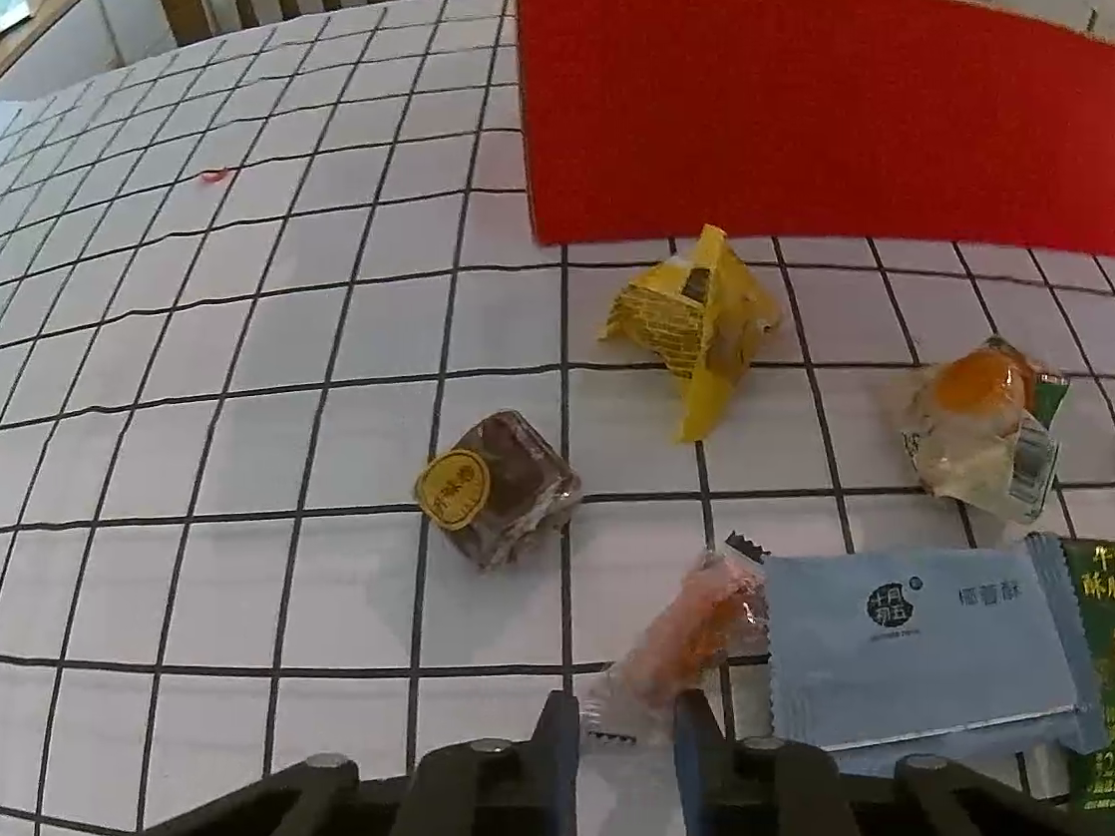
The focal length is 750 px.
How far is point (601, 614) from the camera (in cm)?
18.8
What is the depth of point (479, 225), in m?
0.259
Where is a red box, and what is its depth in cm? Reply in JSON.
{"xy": [851, 127], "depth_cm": 21.0}
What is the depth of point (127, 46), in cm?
58.4
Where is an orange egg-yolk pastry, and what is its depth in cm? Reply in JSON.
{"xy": [980, 424], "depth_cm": 18.1}
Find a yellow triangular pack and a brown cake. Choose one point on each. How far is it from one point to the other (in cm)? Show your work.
Yellow triangular pack: pixel (696, 326), depth ≈ 19.1 cm
Brown cake: pixel (497, 486), depth ≈ 17.5 cm
Gap across the image ≈ 6.5 cm
Depth gap = 19.1 - 17.5 = 1.6 cm
Distance = sqrt(gap across the image^2 + depth gap^2) = sqrt(6.5^2 + 1.6^2) = 6.7 cm
